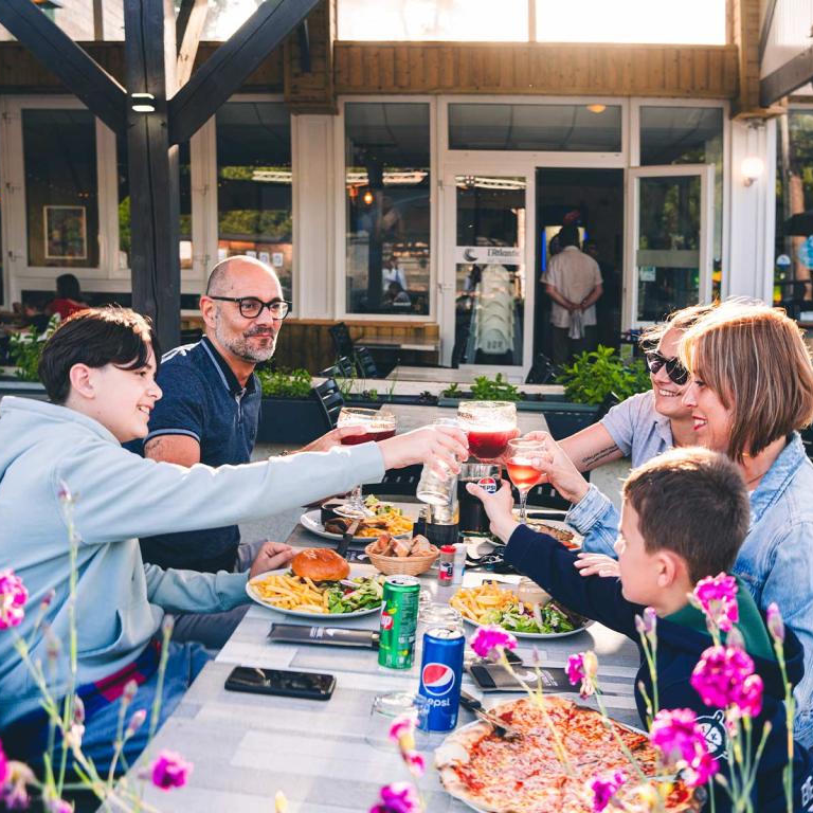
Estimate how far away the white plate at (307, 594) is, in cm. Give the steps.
Opposite edges: (246, 591), (382, 593)
Real span ≈ 28.2 cm
Apparent span = √((382 − 246)² + (593 − 591)²) = 136 px
Focal length ≈ 980 px
Distance = focal length × real span / apparent span = 980 × 28.2 / 136 = 203.2 cm
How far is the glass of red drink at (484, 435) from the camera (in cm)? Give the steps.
Opposite edges: (488, 400), (488, 462)
Real span ≈ 13.6 cm
Apparent span = 462 − 400 = 62 px
Distance = focal length × real span / apparent span = 980 × 13.6 / 62 = 215.0 cm
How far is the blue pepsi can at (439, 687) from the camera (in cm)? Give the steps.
Opposite edges: (444, 628), (436, 732)
Real span ≈ 16.0 cm
Apparent span = √((444 − 436)² + (732 − 628)²) = 104 px
Distance = focal length × real span / apparent span = 980 × 16.0 / 104 = 150.8 cm
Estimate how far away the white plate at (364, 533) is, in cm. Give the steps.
Opposite edges: (298, 525), (413, 523)
Real span ≈ 32.4 cm
Apparent span = √((413 − 298)² + (525 − 523)²) = 115 px
Distance = focal length × real span / apparent span = 980 × 32.4 / 115 = 276.1 cm
